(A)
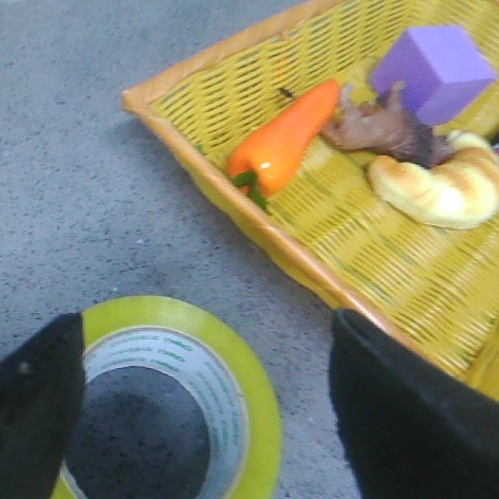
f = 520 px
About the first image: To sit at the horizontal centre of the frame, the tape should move right.
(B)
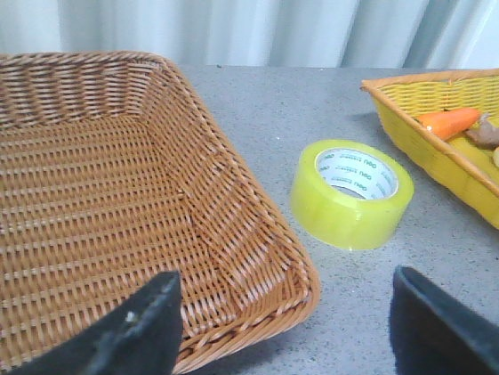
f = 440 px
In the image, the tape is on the right.
